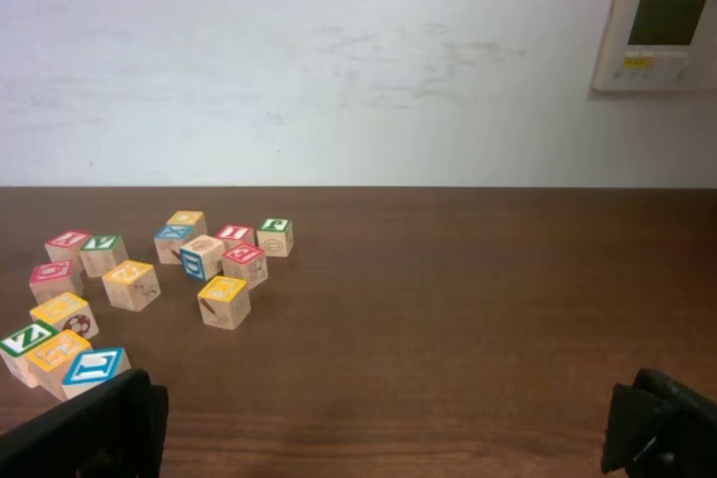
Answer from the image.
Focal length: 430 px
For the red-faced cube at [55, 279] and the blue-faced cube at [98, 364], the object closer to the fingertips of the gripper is the blue-faced cube.
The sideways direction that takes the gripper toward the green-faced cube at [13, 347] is left.
